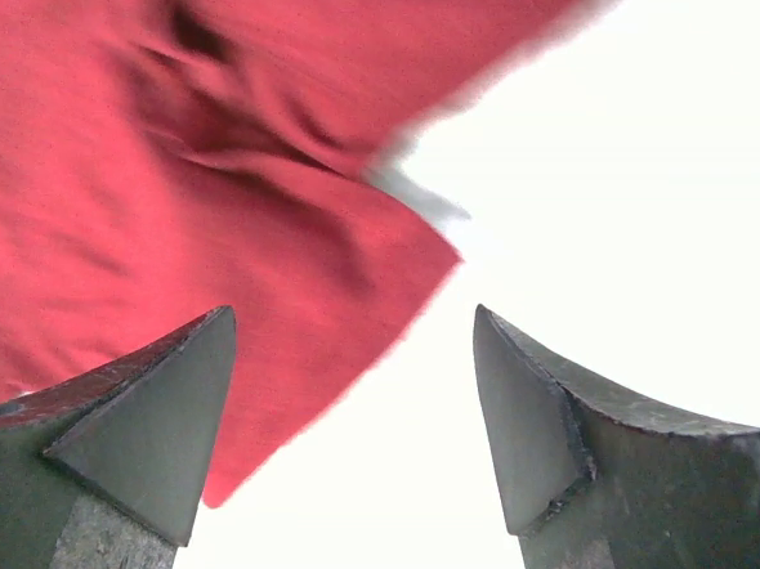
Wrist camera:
fingertips—the maroon cloth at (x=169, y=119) distance? (Unit: mm) A rough figure will do.
Answer: 135mm
